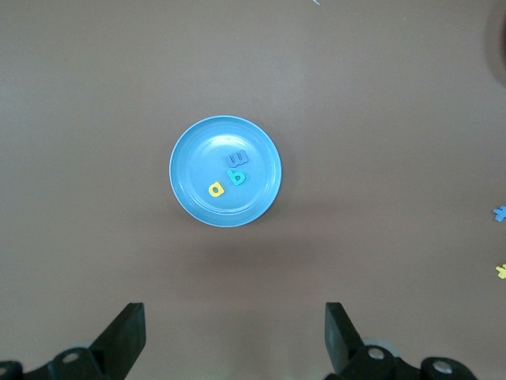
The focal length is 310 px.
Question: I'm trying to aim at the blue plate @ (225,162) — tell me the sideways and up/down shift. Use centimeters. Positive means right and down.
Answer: -4.4, -8.3

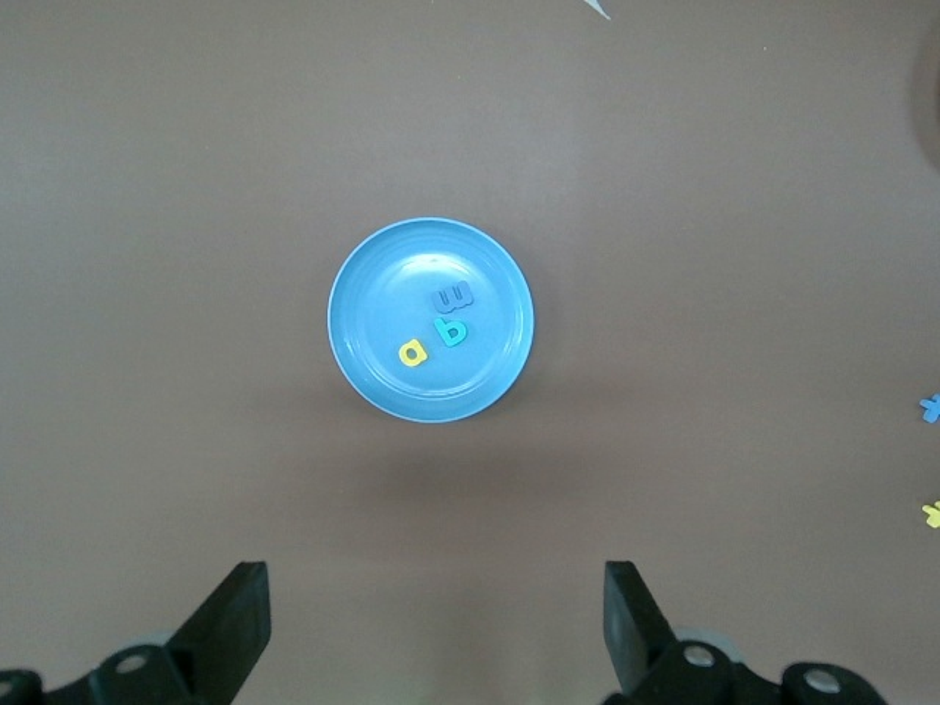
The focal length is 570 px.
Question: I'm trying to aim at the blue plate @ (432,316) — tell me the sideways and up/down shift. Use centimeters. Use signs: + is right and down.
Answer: -3.2, -6.9

